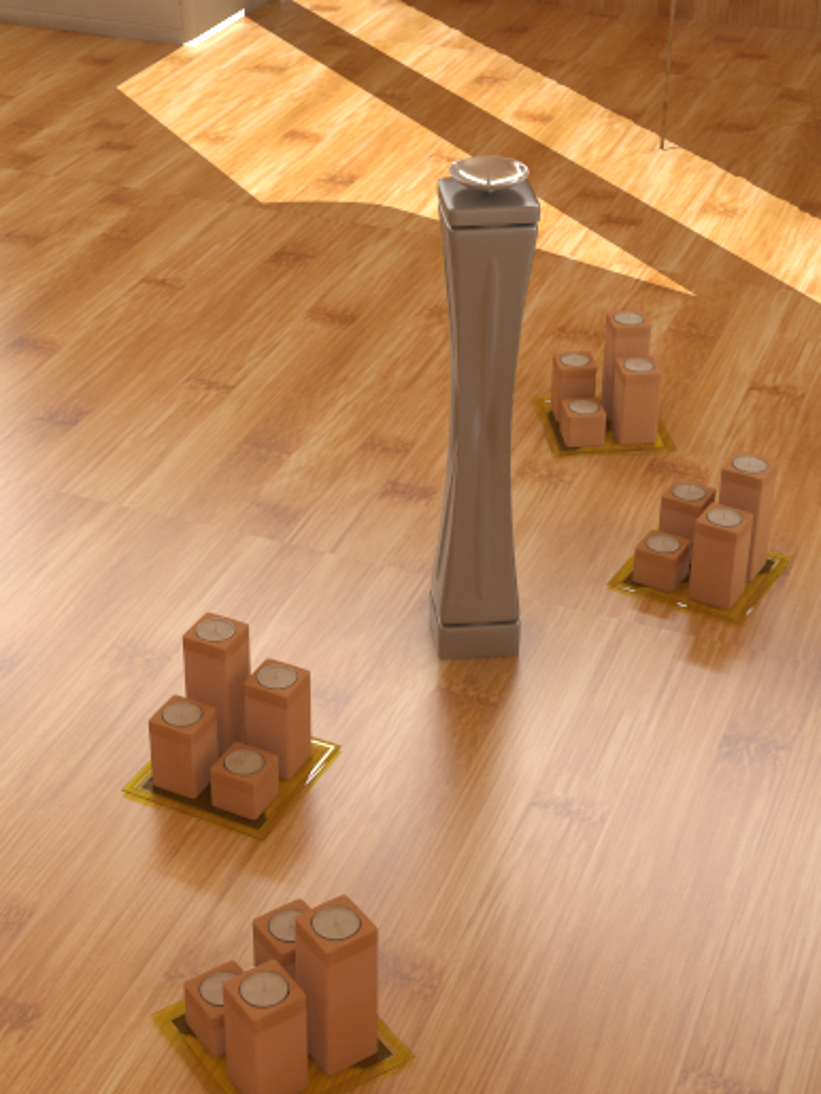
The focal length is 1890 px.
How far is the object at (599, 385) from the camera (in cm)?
216.4
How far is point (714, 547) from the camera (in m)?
1.822
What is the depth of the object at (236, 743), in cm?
162.8
